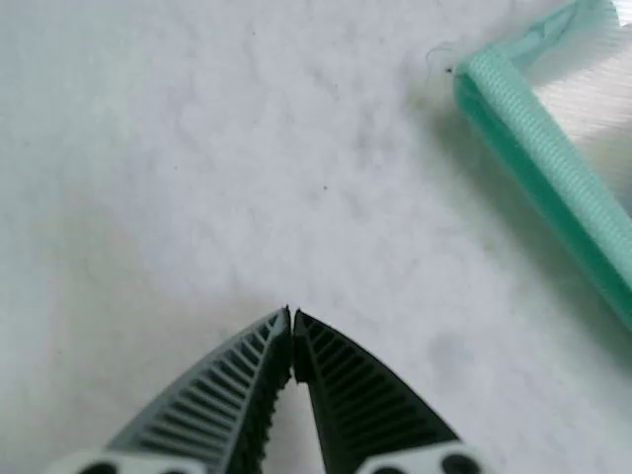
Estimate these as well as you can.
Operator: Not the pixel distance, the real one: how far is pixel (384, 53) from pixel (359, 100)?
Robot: 2.0 cm
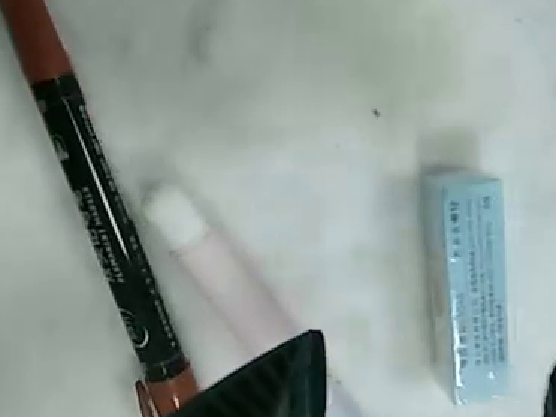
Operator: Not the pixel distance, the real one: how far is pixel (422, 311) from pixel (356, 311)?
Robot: 1.9 cm
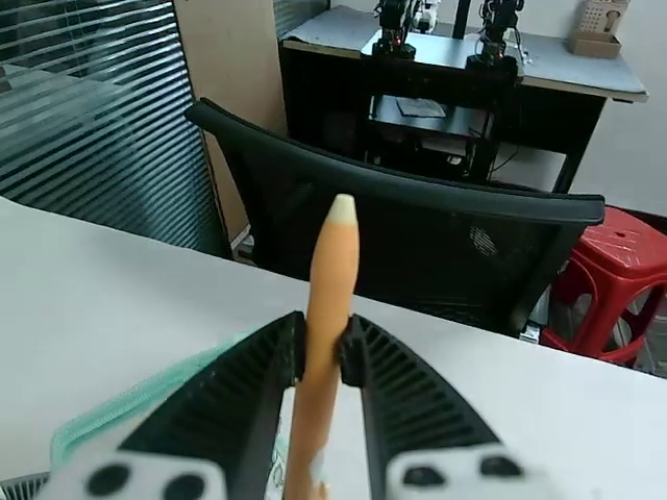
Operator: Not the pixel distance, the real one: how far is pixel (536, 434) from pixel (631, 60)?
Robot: 191.2 cm
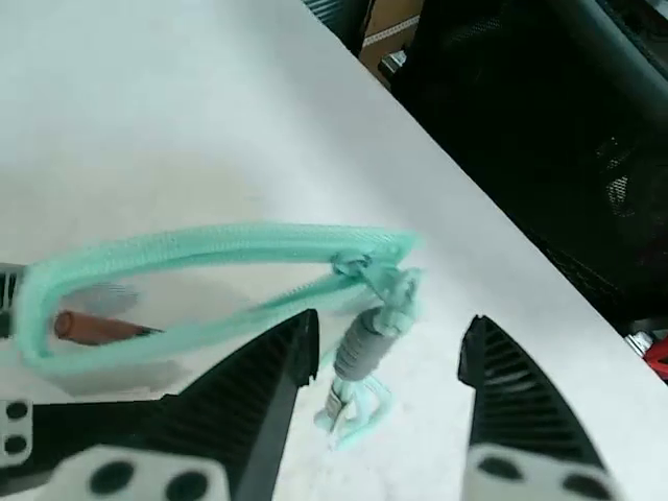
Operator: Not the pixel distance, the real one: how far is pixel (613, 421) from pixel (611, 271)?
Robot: 17.1 cm
